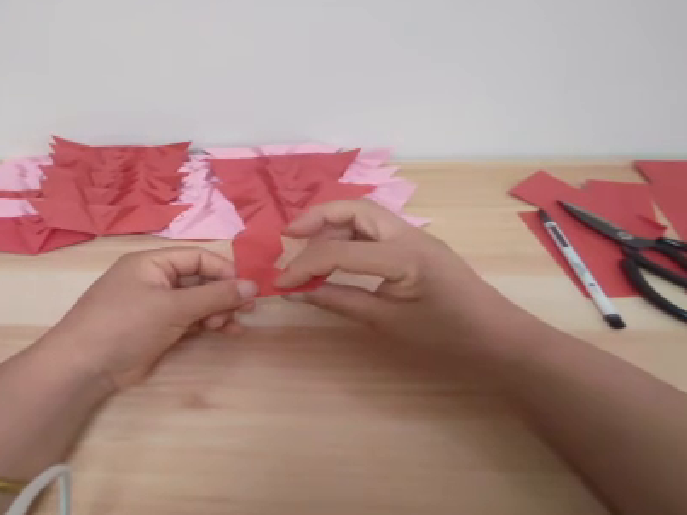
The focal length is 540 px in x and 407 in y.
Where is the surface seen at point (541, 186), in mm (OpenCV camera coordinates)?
(159, -82, 507)

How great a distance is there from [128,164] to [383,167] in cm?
22.3

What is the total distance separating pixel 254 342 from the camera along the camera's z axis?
354 mm

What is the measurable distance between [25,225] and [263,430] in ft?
0.850

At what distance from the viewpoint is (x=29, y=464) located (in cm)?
24.5

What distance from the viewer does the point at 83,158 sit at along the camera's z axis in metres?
0.420

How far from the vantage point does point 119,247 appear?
0.393 meters

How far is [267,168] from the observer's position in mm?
450

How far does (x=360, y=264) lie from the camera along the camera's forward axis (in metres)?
0.294

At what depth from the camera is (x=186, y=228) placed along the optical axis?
40.5cm

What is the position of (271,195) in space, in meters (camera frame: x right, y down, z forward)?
(-0.058, -0.066, 0.427)

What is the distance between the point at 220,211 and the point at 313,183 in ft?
0.266

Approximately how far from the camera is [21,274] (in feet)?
1.177

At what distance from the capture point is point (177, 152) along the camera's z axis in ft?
1.481

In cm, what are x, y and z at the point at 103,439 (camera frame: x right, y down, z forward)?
(-13.3, 13.4, 29.7)
